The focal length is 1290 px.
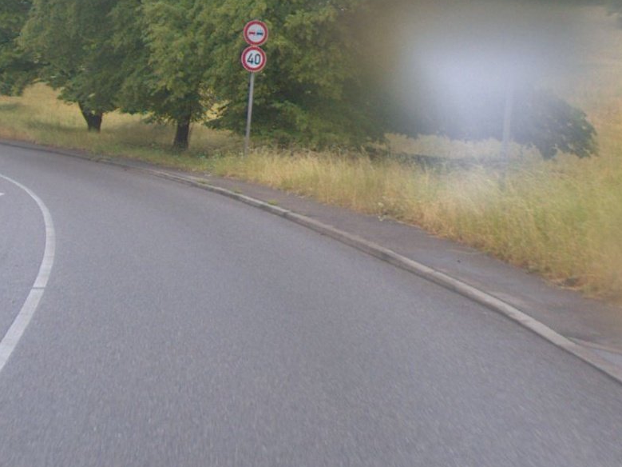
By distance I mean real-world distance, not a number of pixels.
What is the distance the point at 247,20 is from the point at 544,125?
37.7 feet

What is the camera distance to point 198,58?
36.2 m

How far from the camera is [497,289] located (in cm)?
1195

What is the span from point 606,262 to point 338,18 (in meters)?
25.9

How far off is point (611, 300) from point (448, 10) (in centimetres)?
2497

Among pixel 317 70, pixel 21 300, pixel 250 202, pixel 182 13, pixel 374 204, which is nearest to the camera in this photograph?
pixel 21 300

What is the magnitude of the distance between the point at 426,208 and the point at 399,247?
332 cm

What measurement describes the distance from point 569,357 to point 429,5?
1117 inches

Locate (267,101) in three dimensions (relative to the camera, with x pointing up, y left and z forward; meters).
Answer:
(3.44, 1.21, 35.27)

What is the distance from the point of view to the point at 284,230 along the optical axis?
18176 millimetres

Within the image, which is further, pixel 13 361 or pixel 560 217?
pixel 560 217

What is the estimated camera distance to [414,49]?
35.8 m

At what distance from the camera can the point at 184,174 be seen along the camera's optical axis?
105ft

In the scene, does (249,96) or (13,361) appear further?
(249,96)

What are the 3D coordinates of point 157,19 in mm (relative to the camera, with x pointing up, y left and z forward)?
(6168, 4661, 38925)

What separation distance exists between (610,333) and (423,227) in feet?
26.7

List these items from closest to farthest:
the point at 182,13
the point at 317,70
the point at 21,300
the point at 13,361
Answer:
the point at 13,361 < the point at 21,300 < the point at 317,70 < the point at 182,13

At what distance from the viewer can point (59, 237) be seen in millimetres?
17784

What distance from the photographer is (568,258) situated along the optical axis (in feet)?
43.5

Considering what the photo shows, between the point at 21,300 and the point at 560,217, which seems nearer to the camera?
the point at 21,300

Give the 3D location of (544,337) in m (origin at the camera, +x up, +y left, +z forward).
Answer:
(-0.73, -1.73, 9.62)

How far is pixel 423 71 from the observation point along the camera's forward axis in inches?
1412

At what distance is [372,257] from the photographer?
1489 cm
